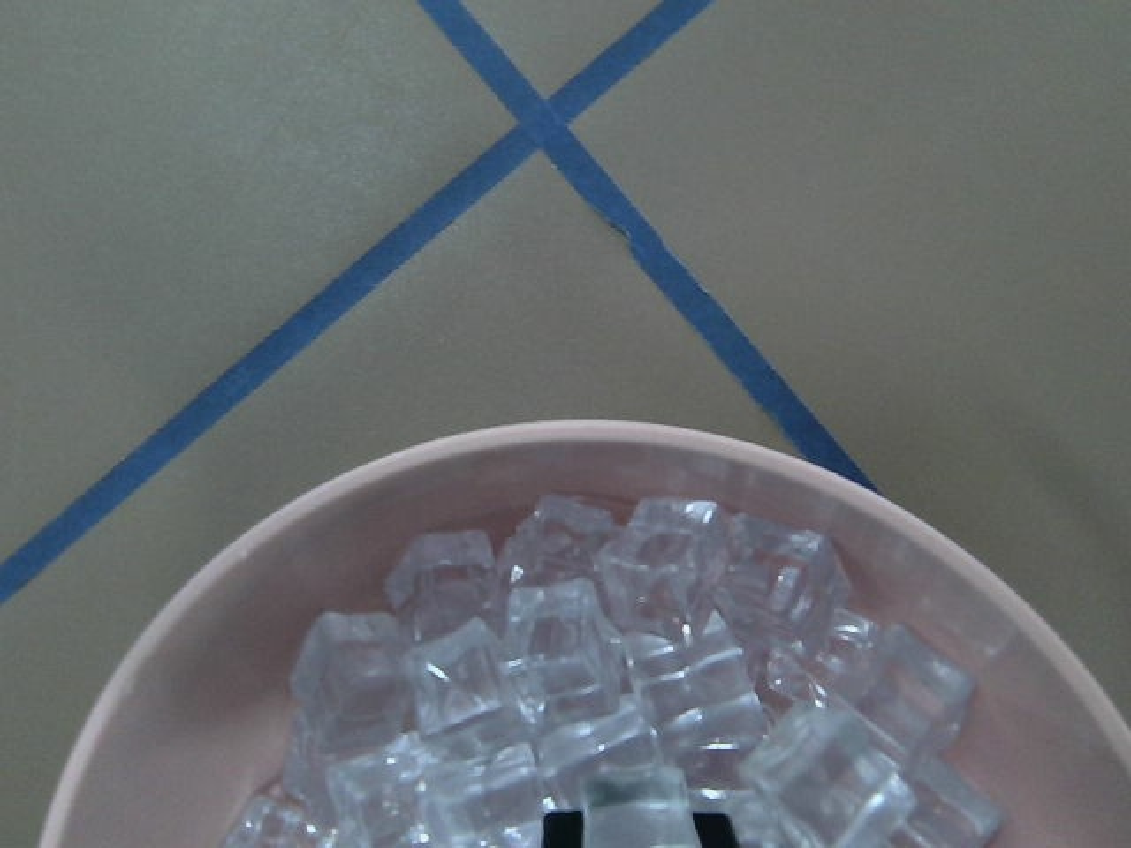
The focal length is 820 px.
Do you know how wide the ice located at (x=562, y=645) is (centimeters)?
2.5
